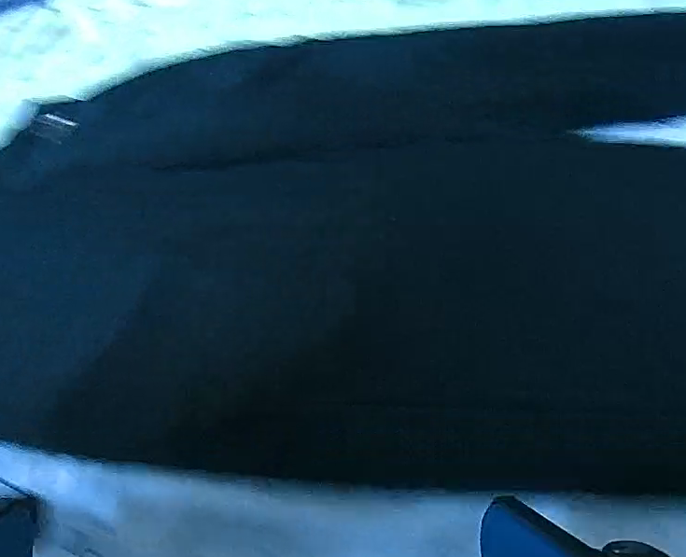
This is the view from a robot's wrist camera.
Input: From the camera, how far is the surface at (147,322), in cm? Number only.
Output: 27.5
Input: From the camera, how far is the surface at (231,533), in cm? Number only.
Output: 19.2
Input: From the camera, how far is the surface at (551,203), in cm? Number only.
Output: 27.4
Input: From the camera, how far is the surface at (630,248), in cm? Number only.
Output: 24.4
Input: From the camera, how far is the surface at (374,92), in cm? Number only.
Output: 35.9
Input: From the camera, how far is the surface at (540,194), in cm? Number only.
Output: 28.0
